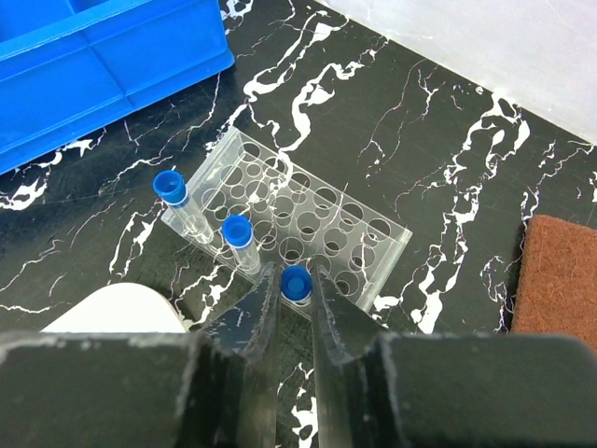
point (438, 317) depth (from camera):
239mm
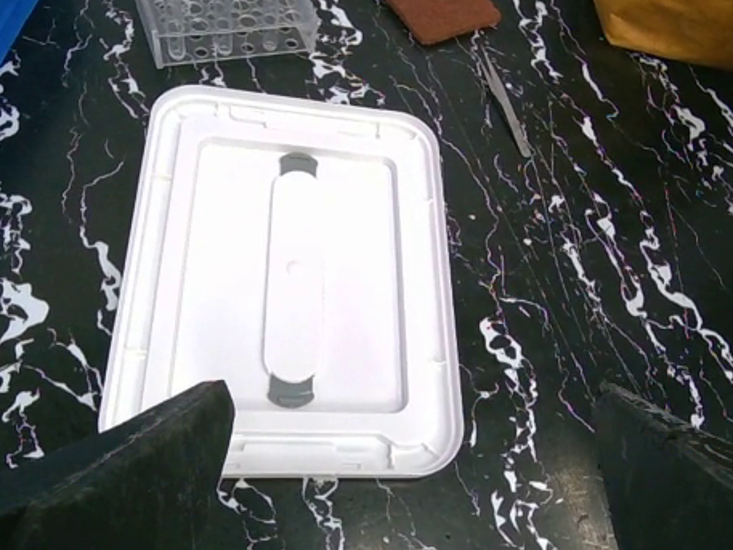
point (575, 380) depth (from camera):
446mm
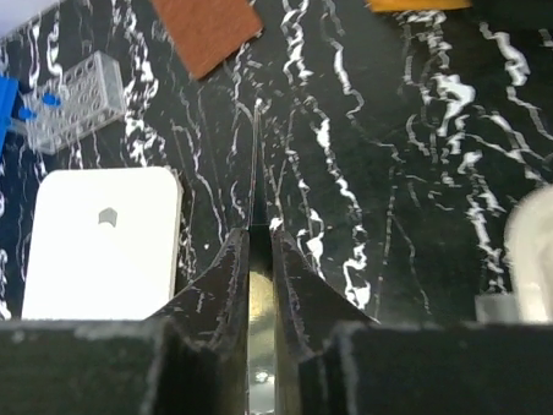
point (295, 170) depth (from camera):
478mm
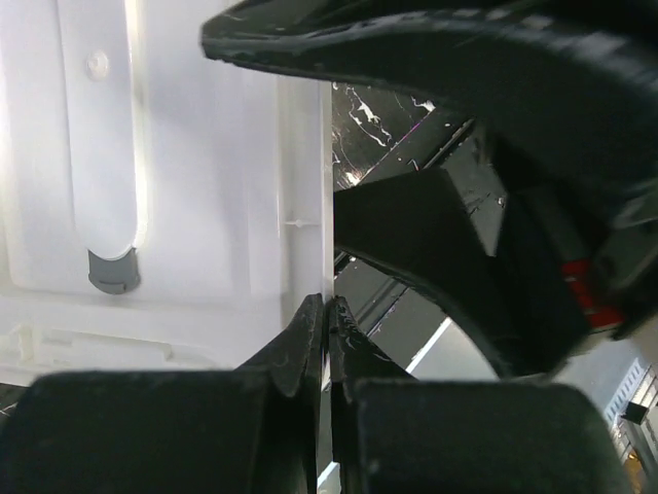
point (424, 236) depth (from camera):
170mm
